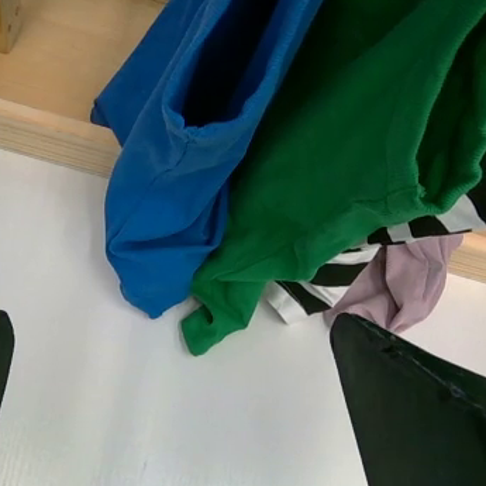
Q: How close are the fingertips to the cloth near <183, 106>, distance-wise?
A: 0.161 m
